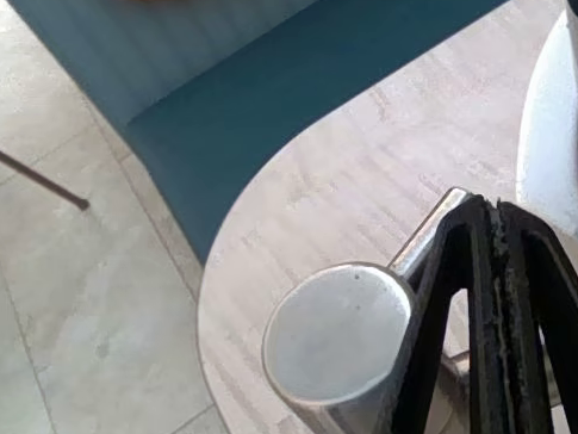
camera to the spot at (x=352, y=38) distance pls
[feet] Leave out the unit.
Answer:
3.6
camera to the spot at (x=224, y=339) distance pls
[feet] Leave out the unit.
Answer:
1.5
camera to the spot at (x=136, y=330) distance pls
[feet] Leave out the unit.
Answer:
5.2
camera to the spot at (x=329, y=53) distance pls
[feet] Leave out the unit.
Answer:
3.6
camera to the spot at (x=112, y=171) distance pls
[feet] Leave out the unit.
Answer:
6.3
